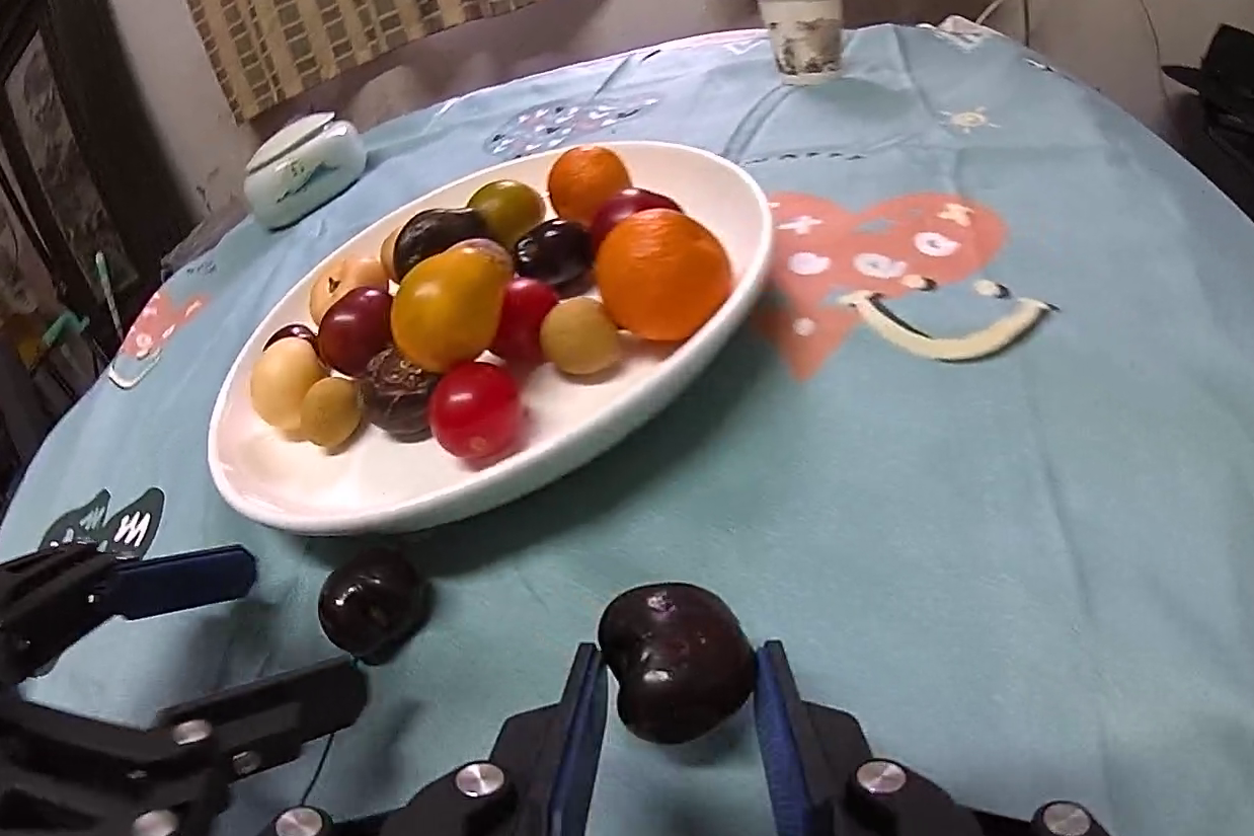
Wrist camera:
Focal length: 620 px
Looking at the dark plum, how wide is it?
2.6 centimetres.
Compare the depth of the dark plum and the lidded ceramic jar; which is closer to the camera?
The dark plum.
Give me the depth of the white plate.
16.0 centimetres.
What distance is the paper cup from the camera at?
38.2 centimetres.
